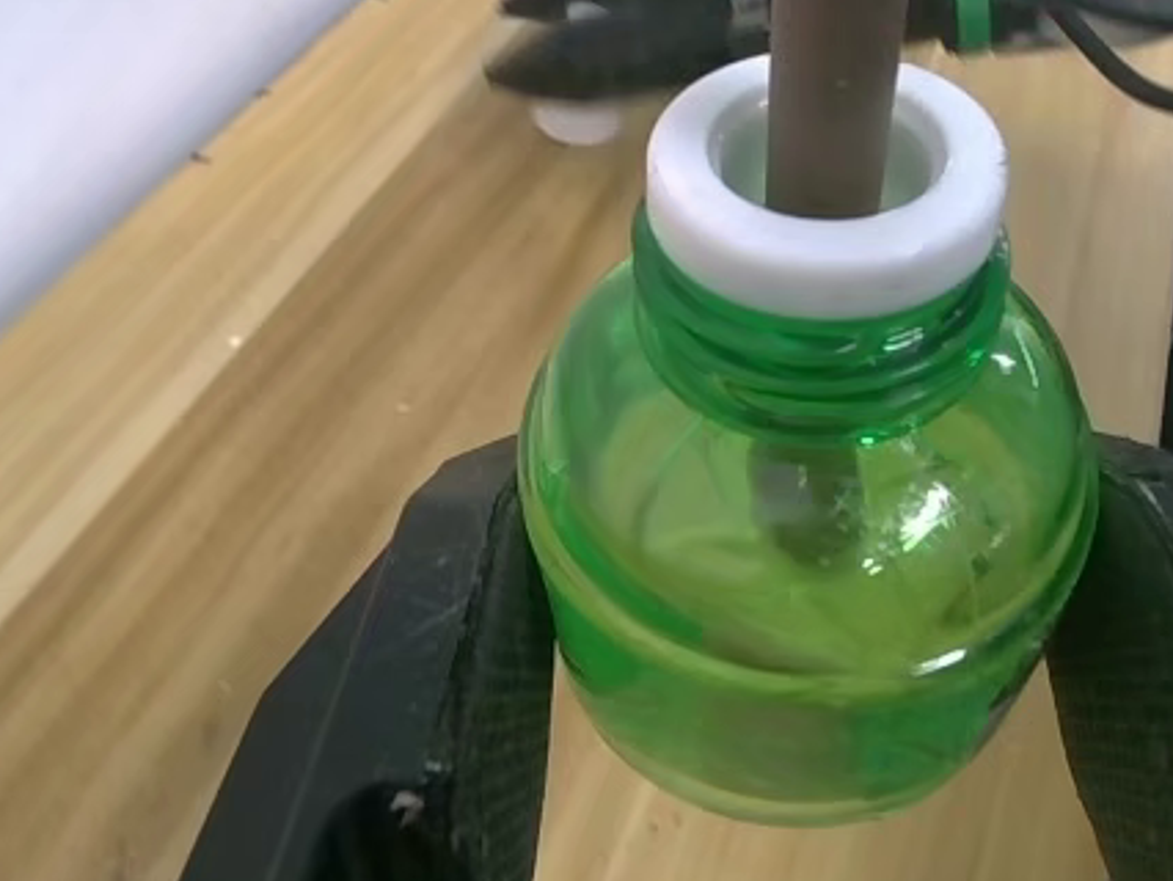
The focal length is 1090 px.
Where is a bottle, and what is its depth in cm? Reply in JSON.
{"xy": [808, 488], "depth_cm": 6.8}
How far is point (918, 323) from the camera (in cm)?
6.3
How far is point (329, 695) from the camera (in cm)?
6.3
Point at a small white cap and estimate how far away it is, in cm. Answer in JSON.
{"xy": [882, 262], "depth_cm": 5.9}
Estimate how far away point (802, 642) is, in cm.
7.0
